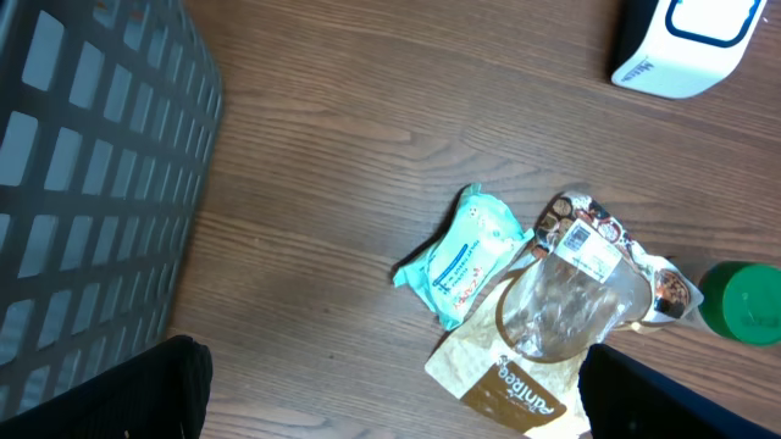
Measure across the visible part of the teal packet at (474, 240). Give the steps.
Physical size ≈ 11.6 cm
Edges: (425, 301), (505, 204)
Size in the image = √((505 − 425)² + (301 − 204)²) = 126 px
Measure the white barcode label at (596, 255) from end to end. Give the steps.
Physical size ≈ 5.1 cm
Edges: (565, 234), (614, 267)
Size in the image = √((614 − 565)² + (267 − 234)²) = 59 px
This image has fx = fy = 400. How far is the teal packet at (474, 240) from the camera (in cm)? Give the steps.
Depth = focal length × physical size ÷ size in the image = 400 × 11.6 ÷ 126 = 36.8 cm
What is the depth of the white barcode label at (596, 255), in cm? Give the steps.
Depth = focal length × physical size ÷ size in the image = 400 × 5.1 ÷ 59 = 34.6 cm
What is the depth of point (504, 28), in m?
0.398
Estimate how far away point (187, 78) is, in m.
0.273
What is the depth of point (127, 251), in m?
0.246
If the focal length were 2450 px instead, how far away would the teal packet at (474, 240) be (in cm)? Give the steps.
Depth = focal length × physical size ÷ size in the image = 2450 × 11.6 ÷ 126 = 225.6 cm
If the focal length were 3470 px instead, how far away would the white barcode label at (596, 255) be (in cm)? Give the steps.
Depth = focal length × physical size ÷ size in the image = 3470 × 5.1 ÷ 59 = 299.9 cm
